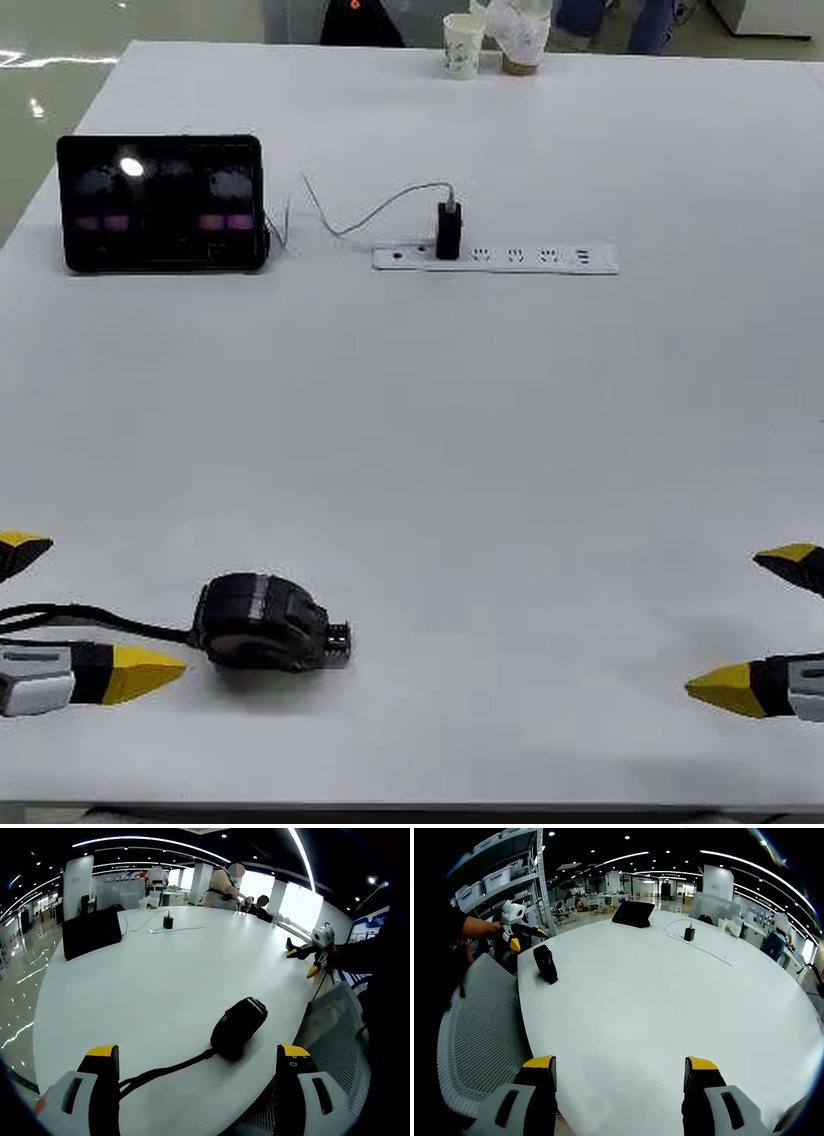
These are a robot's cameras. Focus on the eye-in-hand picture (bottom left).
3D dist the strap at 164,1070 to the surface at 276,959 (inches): 24
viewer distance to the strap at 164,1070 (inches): 6
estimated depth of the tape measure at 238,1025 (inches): 6
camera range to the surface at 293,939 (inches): 46
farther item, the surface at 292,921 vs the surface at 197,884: surface at 197,884
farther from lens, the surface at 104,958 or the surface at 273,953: surface at 273,953
